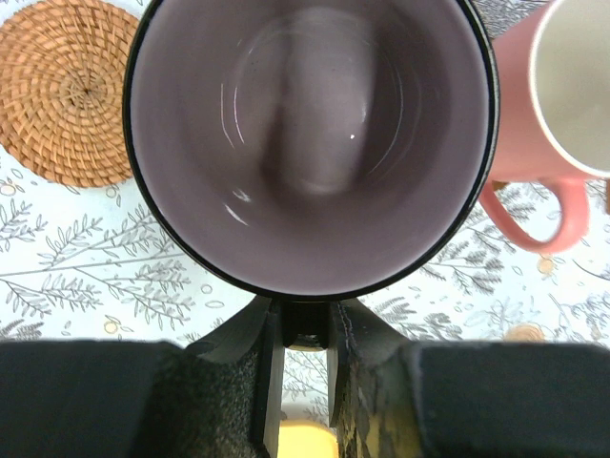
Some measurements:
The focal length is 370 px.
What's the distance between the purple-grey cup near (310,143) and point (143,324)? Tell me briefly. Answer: Looks like 17cm.
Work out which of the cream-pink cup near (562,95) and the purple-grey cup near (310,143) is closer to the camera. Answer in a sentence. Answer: The purple-grey cup is nearer the lens.
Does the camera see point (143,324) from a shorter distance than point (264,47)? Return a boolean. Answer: false
